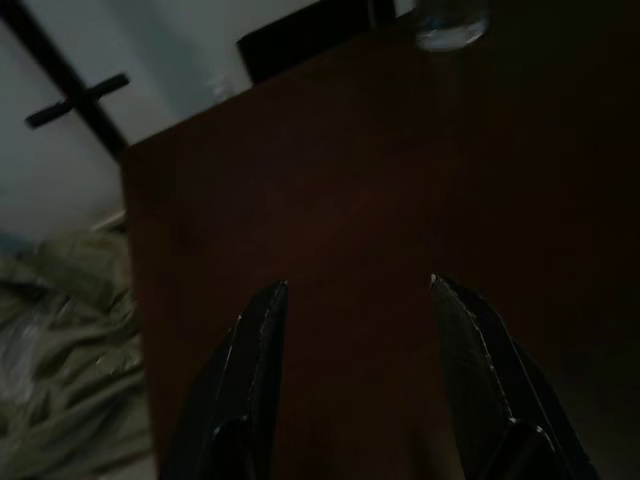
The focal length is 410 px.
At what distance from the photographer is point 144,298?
303mm

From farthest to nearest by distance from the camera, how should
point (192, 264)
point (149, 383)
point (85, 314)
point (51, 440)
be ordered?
point (85, 314), point (51, 440), point (192, 264), point (149, 383)

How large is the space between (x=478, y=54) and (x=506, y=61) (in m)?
0.033

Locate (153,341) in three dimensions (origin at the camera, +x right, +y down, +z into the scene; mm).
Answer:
(-114, 69, 274)

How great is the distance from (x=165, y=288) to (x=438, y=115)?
0.269 meters

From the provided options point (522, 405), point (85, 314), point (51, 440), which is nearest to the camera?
point (522, 405)

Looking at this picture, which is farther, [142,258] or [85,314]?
[85,314]

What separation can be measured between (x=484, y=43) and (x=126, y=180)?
40.0 cm

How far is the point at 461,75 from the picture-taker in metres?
0.393

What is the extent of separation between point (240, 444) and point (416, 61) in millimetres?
444

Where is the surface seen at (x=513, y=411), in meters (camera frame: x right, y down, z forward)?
(0.032, 0.028, 0.067)

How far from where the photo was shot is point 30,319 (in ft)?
2.442

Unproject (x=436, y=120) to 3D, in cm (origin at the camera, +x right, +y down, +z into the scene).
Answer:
(9.9, -10.4, 35.4)

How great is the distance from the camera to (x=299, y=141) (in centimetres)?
38.8

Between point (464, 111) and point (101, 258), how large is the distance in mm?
752

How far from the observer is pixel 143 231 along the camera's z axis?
357 millimetres

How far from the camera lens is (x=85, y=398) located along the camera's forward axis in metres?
0.637

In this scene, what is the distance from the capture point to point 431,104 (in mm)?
373

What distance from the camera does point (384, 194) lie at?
1.010 feet

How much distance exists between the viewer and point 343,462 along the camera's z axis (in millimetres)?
191

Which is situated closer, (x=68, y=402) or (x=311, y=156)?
(x=311, y=156)

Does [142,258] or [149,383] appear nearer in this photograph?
[149,383]
